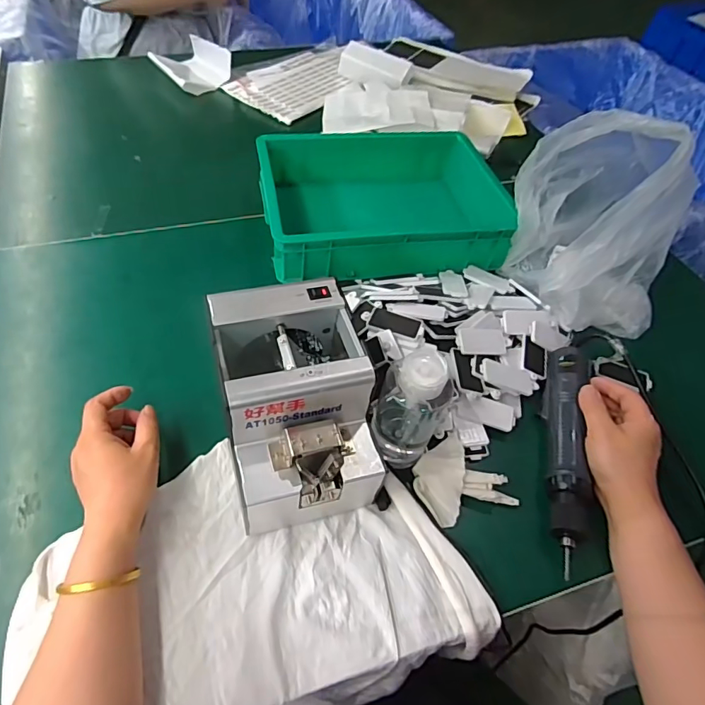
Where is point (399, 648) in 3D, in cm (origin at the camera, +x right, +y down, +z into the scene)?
(3.8, 24.8, 40.2)

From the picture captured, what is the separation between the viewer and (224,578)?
413mm

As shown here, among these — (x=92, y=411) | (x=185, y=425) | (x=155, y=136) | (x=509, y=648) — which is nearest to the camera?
(x=92, y=411)

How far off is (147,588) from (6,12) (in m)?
1.26

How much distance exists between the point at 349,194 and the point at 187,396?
0.44 m

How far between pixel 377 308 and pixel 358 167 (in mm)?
323

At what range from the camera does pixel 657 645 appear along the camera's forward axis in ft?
1.38

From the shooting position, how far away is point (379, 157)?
774mm

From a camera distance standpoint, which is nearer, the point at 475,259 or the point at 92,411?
the point at 92,411

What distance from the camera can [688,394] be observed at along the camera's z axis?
0.86 m

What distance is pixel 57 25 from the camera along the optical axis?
3.934ft

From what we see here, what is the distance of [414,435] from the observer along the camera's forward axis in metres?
0.49

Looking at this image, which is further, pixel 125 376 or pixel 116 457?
pixel 125 376

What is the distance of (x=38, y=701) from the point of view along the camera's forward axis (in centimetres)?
29.2

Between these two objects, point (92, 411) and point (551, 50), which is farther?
point (551, 50)

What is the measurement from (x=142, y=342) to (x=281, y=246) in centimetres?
20.8

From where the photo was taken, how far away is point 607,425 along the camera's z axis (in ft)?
1.62

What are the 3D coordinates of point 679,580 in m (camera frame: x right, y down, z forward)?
(0.277, 0.195, 0.432)

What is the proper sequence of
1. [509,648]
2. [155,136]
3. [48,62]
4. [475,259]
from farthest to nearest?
[48,62], [509,648], [155,136], [475,259]

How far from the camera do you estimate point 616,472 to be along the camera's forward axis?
0.48 m

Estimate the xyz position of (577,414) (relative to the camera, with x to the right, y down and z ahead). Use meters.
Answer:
(0.235, 0.067, 0.528)

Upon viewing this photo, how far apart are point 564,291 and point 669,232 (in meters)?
0.14

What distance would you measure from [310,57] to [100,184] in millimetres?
588
